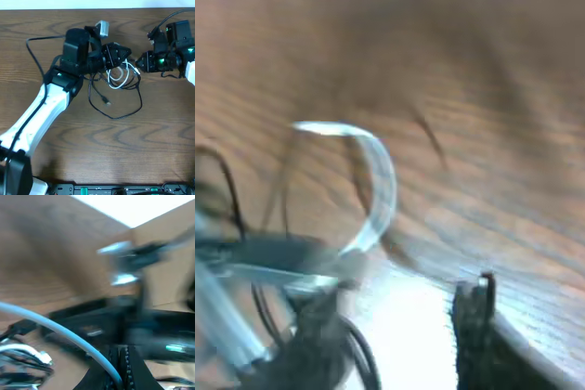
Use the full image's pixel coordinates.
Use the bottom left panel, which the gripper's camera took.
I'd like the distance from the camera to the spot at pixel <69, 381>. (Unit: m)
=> Maybe 0.371 m.
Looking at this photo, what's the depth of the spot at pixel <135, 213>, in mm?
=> 729 mm, roughly.
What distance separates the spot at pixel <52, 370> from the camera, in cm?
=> I'd say 34.8 cm.
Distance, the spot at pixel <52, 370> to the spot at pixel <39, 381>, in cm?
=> approx 3.1 cm
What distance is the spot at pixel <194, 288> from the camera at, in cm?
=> Its depth is about 16.0 cm.
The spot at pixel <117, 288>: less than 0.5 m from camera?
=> no
